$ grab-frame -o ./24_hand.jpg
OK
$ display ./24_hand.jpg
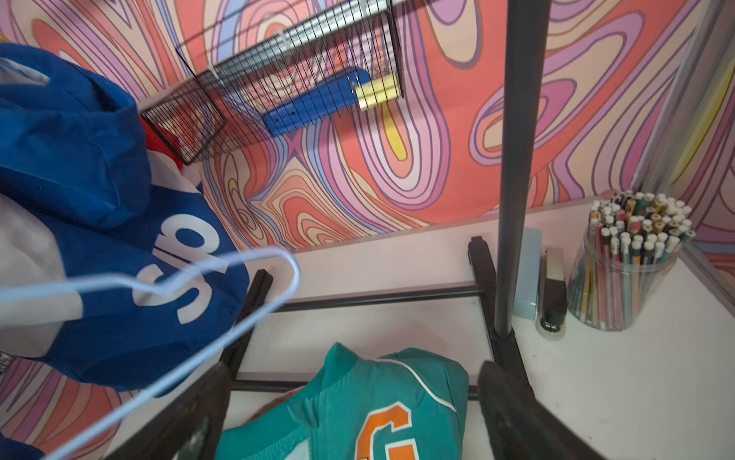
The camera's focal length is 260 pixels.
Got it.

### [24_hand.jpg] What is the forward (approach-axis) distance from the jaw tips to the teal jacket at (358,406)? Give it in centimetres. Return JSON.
{"value_cm": 9.1}

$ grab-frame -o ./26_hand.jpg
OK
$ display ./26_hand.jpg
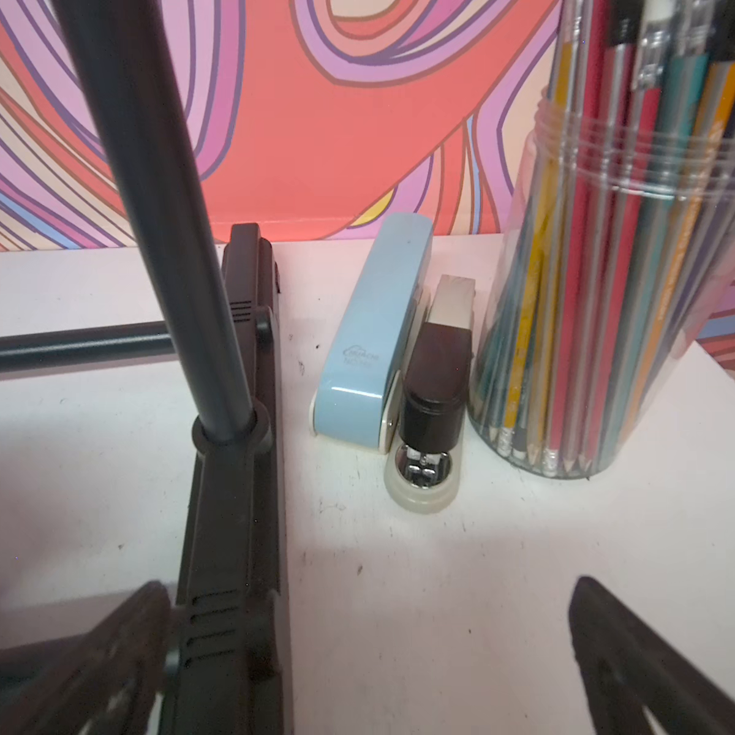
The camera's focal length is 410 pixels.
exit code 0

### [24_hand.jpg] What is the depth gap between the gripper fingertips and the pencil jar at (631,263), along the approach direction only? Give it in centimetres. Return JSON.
{"value_cm": 19.5}

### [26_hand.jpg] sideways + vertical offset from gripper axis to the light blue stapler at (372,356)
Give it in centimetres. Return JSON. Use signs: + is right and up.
{"right_cm": -0.2, "up_cm": 0.1}

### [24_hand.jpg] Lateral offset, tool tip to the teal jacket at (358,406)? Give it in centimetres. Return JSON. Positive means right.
{"right_cm": 0.2}

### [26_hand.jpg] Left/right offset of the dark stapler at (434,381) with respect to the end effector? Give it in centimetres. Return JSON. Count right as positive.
{"right_cm": 2.6}

